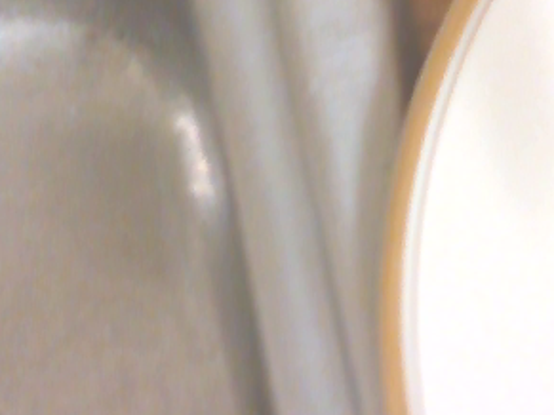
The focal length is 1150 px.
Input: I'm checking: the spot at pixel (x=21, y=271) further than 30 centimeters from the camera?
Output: yes
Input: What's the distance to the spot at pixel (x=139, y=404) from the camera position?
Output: Depth: 41.5 centimeters.
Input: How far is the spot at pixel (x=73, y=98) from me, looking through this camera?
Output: Somewhere near 42.7 centimeters.
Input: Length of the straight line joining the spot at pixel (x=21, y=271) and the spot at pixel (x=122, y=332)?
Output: Estimated: 4.3 centimeters.
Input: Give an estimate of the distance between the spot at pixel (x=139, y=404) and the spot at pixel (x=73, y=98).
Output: That's roughly 11.4 centimeters.
